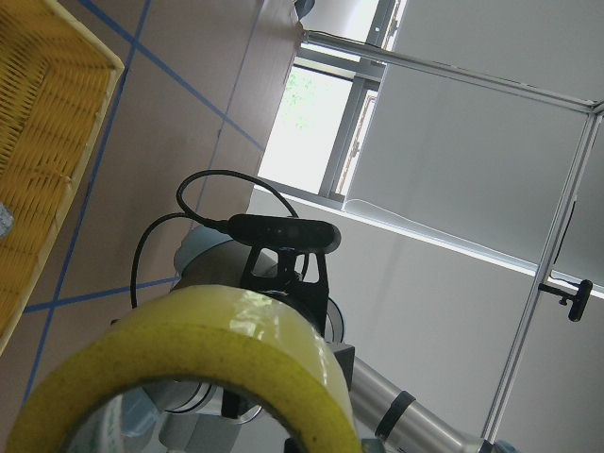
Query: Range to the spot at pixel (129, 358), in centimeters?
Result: 13.1 centimeters
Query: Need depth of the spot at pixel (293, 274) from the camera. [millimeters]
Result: 397 millimeters
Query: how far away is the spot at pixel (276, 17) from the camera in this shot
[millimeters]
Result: 1149 millimeters
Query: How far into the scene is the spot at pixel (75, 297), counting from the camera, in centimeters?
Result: 69.2 centimeters
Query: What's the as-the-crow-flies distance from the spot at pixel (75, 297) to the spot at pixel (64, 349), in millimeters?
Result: 93 millimeters
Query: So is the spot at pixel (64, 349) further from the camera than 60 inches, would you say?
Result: No
